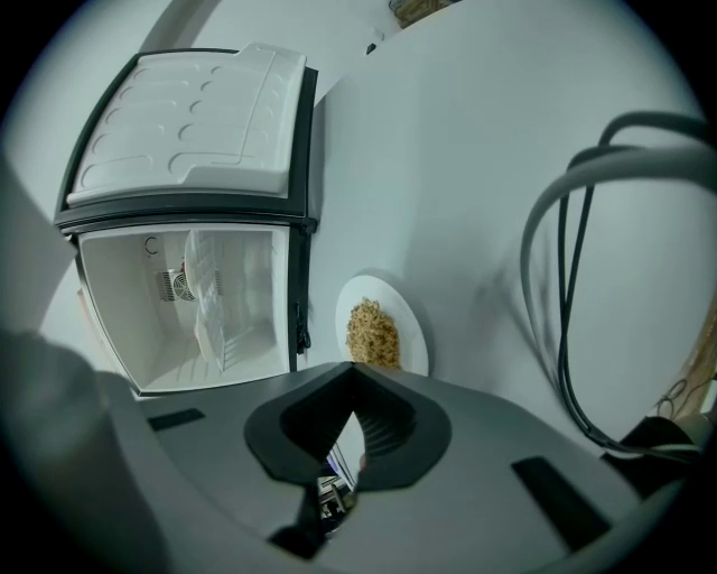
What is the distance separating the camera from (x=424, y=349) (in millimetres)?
128

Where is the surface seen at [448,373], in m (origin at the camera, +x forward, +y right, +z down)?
(0.118, 0.074, 0.074)

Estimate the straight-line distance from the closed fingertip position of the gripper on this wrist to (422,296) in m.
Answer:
0.080

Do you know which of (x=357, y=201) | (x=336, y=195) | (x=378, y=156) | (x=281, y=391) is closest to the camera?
(x=281, y=391)

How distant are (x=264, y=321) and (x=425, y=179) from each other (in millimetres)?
613

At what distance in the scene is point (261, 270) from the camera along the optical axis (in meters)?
0.483

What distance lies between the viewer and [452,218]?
0.351 feet

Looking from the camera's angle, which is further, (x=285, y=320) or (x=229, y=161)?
(x=285, y=320)

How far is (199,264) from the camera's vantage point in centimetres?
26.4

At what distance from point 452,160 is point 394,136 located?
7.4 centimetres

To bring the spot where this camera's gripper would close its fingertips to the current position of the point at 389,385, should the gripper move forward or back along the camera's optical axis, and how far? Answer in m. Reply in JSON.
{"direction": "back", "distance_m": 0.032}

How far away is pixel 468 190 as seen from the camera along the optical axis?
93 millimetres

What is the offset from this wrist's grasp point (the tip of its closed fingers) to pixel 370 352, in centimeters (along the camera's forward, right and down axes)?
(6.4, 2.1, 2.0)

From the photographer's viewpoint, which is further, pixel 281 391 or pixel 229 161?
pixel 229 161

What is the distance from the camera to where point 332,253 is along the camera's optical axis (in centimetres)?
26.6

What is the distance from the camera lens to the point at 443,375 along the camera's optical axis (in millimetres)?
122

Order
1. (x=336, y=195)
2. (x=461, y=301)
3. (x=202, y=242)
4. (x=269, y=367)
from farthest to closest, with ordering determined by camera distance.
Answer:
(x=269, y=367) > (x=202, y=242) > (x=336, y=195) > (x=461, y=301)

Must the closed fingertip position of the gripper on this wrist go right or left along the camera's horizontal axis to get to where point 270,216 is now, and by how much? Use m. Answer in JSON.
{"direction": "left", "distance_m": 0.128}

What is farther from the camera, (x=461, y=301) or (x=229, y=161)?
(x=229, y=161)

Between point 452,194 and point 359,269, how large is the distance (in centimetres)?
13.2

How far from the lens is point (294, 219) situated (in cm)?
25.8

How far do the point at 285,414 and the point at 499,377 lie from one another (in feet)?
0.419

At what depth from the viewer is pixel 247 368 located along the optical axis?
38.6 centimetres

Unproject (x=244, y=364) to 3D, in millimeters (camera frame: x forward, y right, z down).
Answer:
(392, -312, 227)

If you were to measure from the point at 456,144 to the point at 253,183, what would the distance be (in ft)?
0.792

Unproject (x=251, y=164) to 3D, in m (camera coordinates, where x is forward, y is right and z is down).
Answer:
(0.164, -0.131, -0.148)

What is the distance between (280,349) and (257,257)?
28.0 cm
